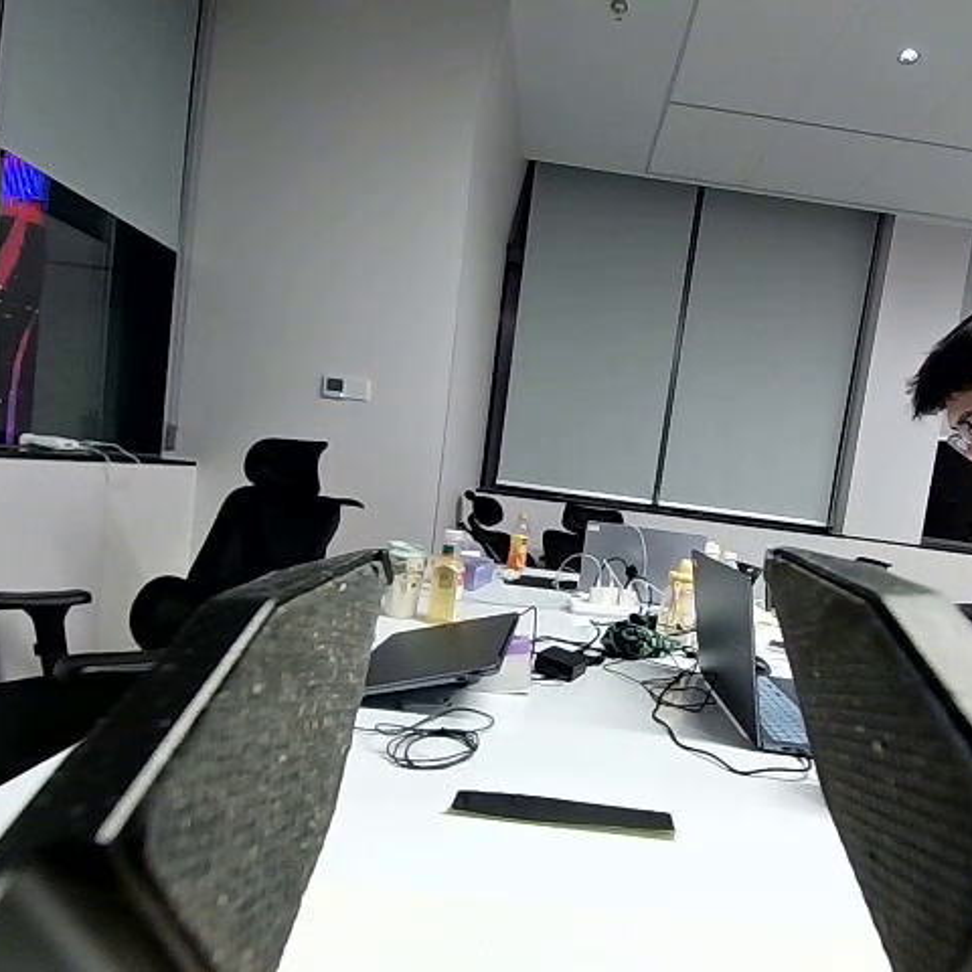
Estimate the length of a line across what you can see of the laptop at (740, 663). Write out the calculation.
Actual size ≈ 34.4 cm
Edge pixels: (697, 551), (775, 753)
Apparent size = √((775 - 697)² + (753 - 551)²) = 217 px
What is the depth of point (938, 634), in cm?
6.4
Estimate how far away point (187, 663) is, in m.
0.060
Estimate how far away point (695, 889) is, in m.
0.510
